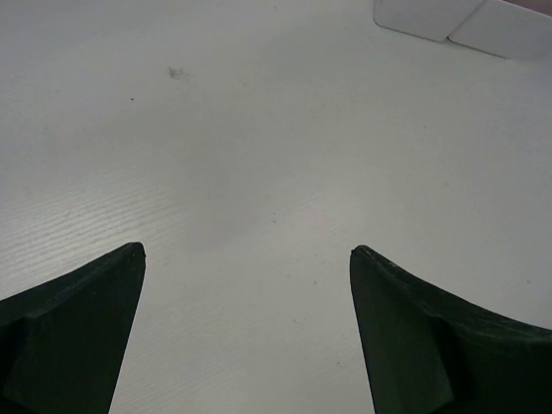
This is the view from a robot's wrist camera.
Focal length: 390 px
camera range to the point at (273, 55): 41.2 cm.
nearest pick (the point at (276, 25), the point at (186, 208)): The point at (186, 208).
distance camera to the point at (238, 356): 32.9 cm.
